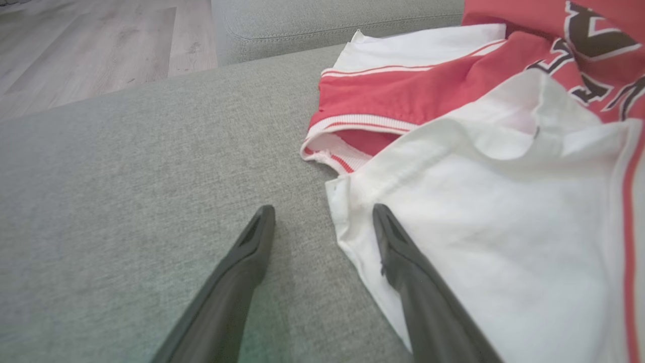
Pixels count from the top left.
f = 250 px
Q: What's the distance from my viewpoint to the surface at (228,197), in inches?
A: 4.5 inches
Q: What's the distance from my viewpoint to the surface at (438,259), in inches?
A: 3.5 inches
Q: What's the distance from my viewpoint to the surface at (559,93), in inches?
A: 3.8 inches
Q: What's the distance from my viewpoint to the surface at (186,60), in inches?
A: 42.3 inches
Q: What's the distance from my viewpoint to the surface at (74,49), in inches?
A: 47.9 inches
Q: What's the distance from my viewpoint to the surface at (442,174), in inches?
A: 3.9 inches
